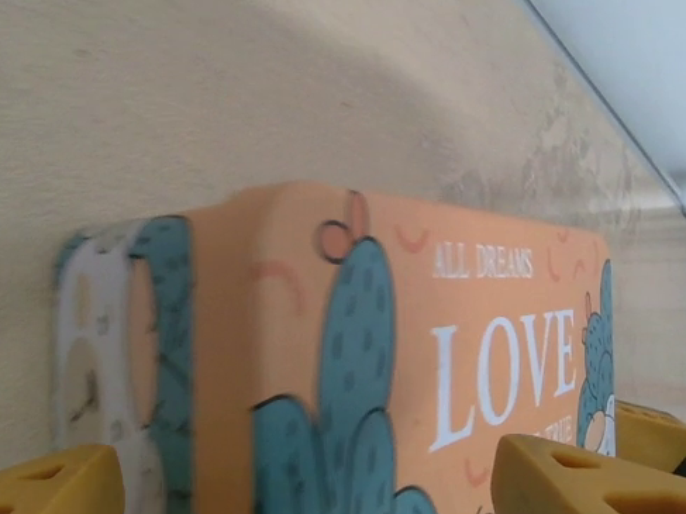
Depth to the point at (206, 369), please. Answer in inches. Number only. 3.2
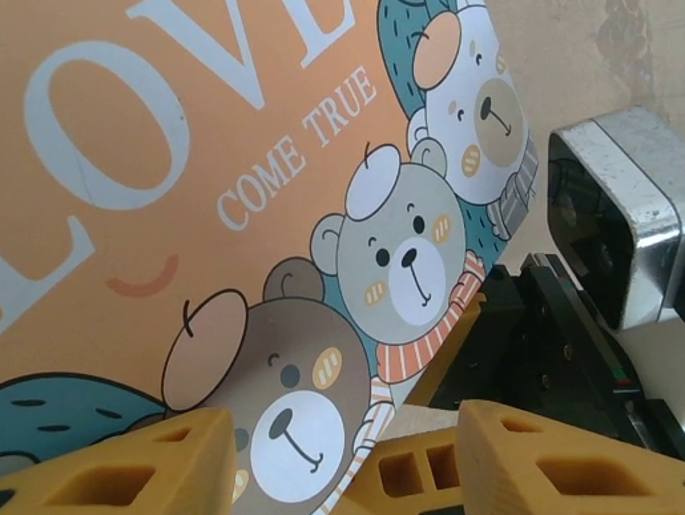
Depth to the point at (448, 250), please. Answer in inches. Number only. 5.5
